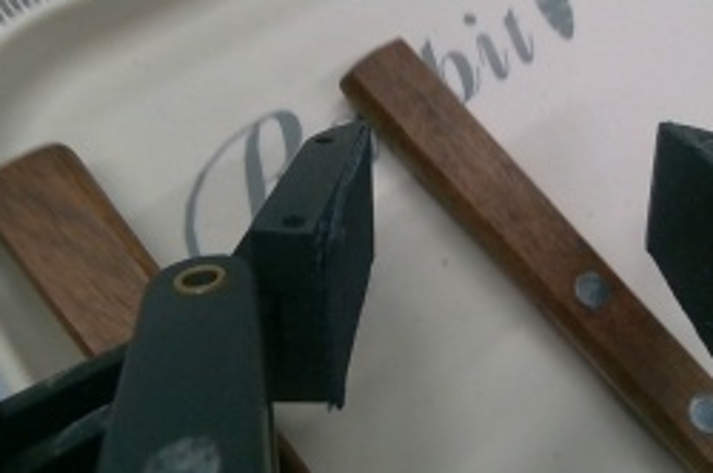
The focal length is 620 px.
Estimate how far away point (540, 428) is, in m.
0.11
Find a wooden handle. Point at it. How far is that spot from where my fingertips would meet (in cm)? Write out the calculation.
Where the fingertips would meet: pixel (505, 173), depth ~ 11.2 cm
Wooden handle: pixel (517, 229), depth ~ 11.3 cm
Ahead = object depth - fingertip depth = 11.3 - 11.2 = 0.1 cm
Right of the fingertips ~ 0.2 cm
Down from the fingertips ~ 1.0 cm
Distance = sqrt(ahead**2 + right**2 + down**2) = sqrt(0.1**2 + 0.2**2 + 1.0**2) = 1.0 cm
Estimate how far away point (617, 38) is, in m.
0.15
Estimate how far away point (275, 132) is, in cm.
12.3
